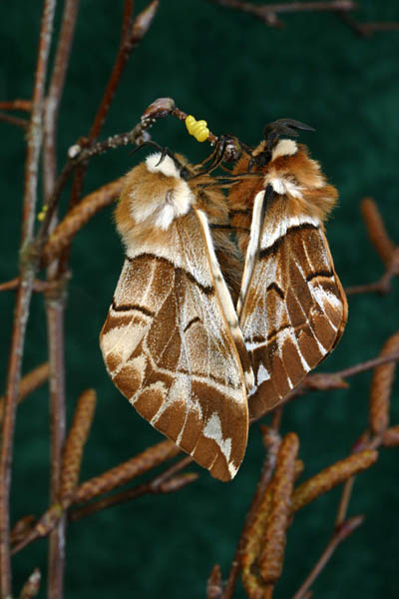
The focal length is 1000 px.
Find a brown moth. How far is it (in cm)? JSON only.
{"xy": [178, 314], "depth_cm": 10.8}
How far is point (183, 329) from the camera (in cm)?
10.8
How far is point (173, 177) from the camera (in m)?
0.107
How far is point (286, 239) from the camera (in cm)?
10.8
